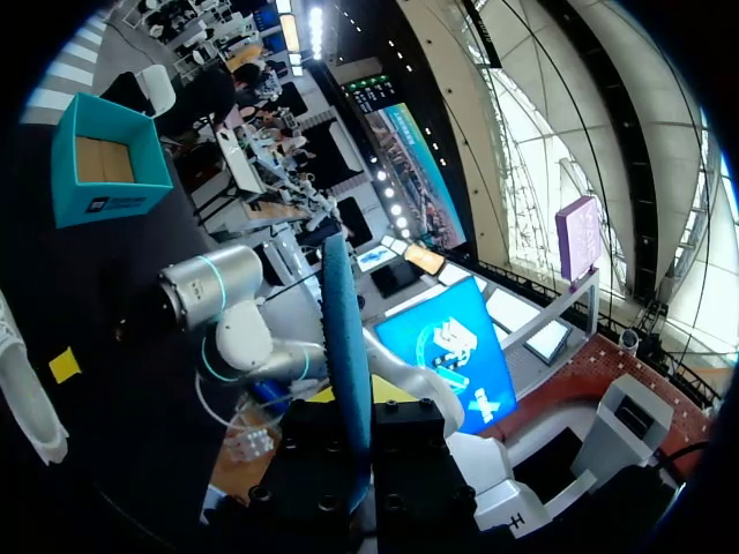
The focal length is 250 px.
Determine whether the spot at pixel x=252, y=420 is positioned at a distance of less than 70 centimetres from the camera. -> no
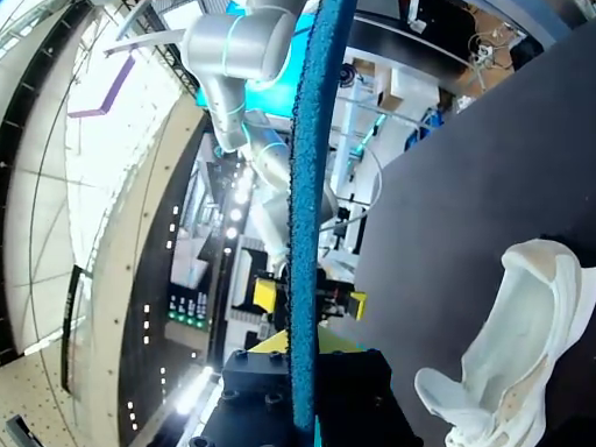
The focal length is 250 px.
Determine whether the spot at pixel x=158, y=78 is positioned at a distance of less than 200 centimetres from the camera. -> no
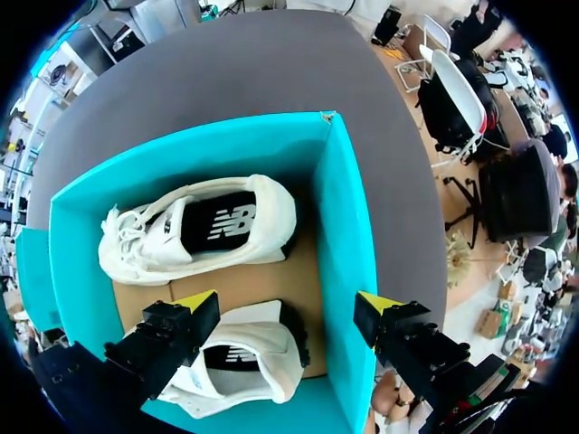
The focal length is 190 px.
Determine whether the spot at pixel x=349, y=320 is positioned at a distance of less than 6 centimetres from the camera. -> no
